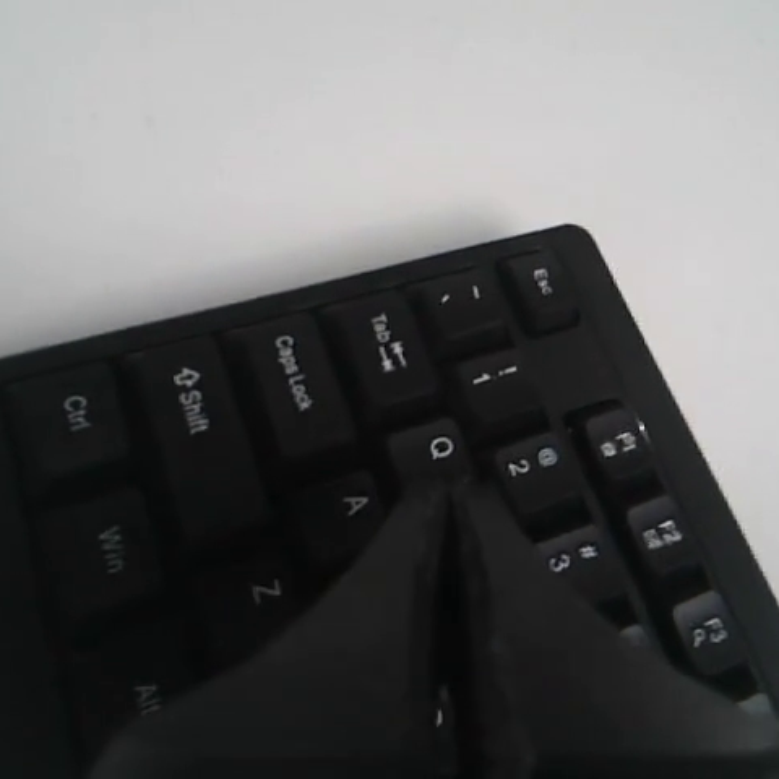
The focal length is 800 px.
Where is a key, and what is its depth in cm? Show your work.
Location: (187, 404)
Opposite edges: (170, 346), (229, 535)
Apparent size = sqrt((229 - 170)^2 + (535 - 346)^2) = 198 px
True size ≈ 3.7 cm
Depth = focal length * true size / apparent size = 800 * 3.7 / 198 = 14.9 cm
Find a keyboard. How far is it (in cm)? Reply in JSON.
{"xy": [148, 494], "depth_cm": 13.7}
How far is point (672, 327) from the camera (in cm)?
20.4
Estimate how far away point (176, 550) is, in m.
0.134
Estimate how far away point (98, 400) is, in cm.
14.1
